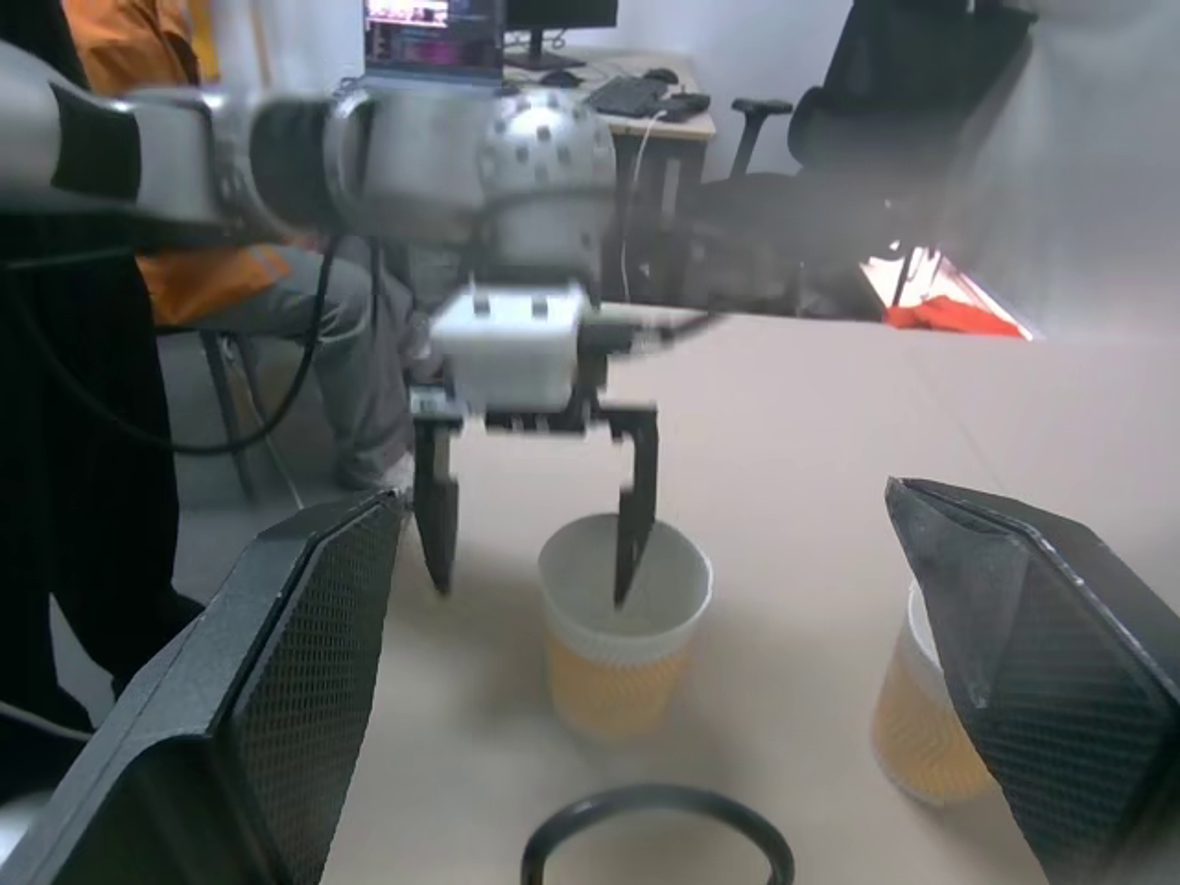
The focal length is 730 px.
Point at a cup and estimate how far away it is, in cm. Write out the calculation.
Pixel: (616, 659)
Edge pixels: (546, 627), (696, 627)
Span in pixels = 696 - 546 = 150 px
Real span ≈ 6.1 cm
Depth = focal length · real span / span in pixels = 730 · 6.1 / 150 = 29.7 cm
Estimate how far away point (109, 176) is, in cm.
29.9
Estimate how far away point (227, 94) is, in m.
0.315
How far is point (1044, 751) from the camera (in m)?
0.070
